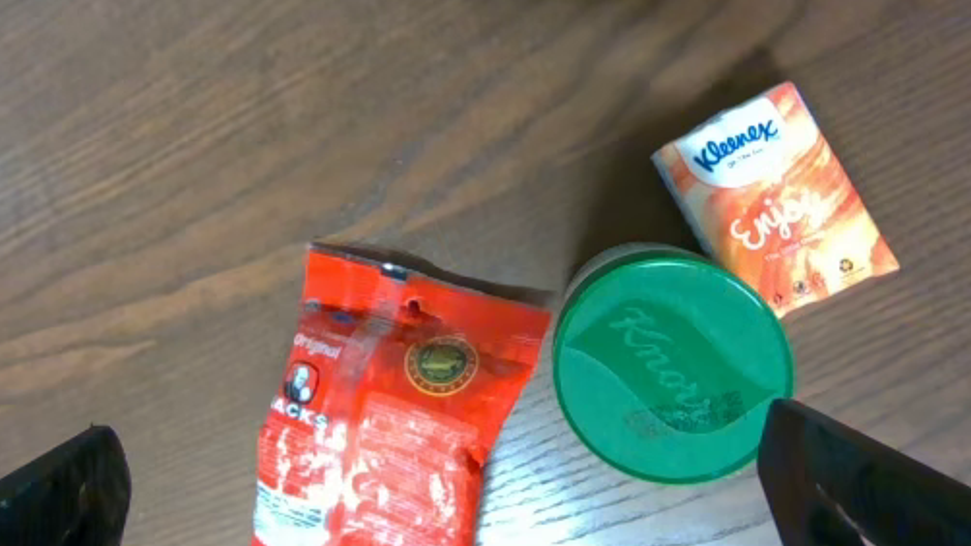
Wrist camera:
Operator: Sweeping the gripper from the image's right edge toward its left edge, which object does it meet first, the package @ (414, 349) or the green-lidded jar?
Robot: the green-lidded jar
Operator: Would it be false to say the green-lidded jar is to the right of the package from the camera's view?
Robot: no
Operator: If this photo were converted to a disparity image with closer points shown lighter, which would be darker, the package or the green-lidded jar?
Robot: the package
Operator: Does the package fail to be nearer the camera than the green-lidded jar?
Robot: yes
